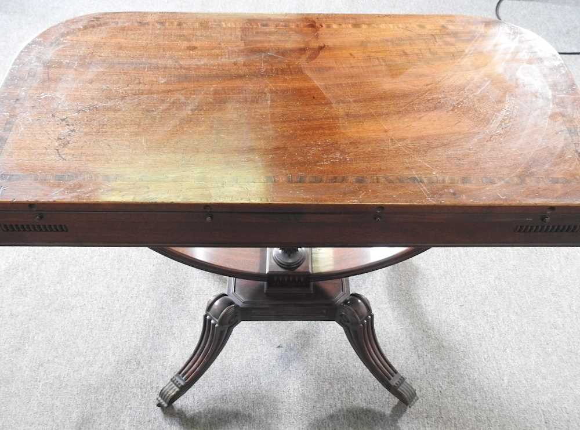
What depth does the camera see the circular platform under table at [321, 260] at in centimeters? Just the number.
183
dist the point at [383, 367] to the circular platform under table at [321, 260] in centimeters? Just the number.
27
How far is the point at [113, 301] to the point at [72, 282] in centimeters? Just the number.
13
